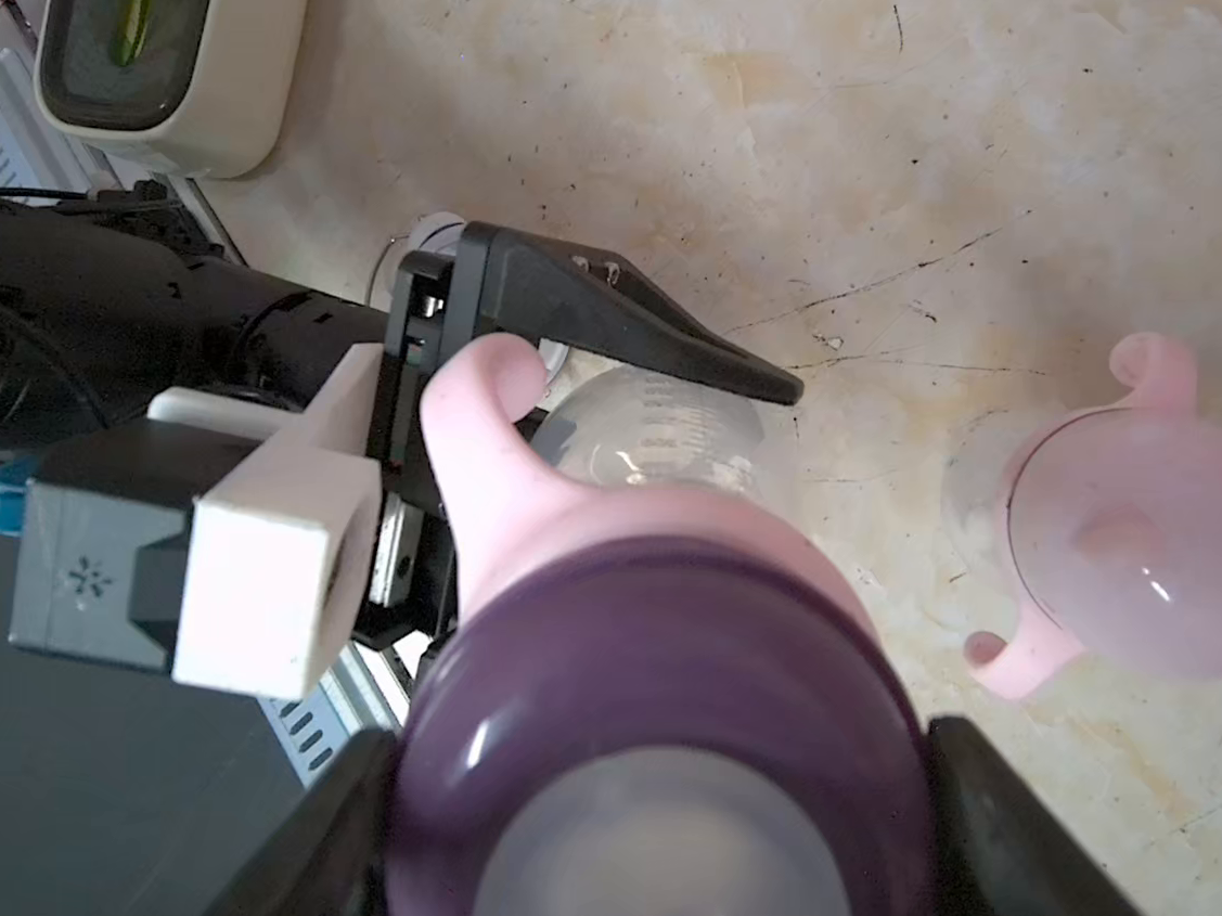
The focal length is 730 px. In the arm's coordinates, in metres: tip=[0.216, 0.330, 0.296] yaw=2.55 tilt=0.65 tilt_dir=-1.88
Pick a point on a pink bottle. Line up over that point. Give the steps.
Pink bottle: pixel (1148, 532)
Spot straight below the gripper: (777, 575)
Gap right in the picture ≈ 0.099 m
Gap up in the picture ≈ 0.028 m
Picture right, in the arm's axes = (cos(yaw), sin(yaw)) = (cos(2.55), sin(2.55)) = (-0.830, 0.558)
Picture up, in the arm's axes = (-sin(yaw), cos(yaw)) = (-0.558, -0.830)
Move = gap right * picture right + gap up * picture up = 0.099 * (-0.830, 0.558) + 0.028 * (-0.558, -0.830) = (-0.098, 0.032) m
Goal = tip + move = (0.216, 0.330) + (-0.098, 0.032) = (0.118, 0.362) m
Distance to move = sqrt((-0.098)^2 + 0.032^2) = 0.103 m
Lined up before moving (within 0.02 m)? 0.103 >= 0.02, so no
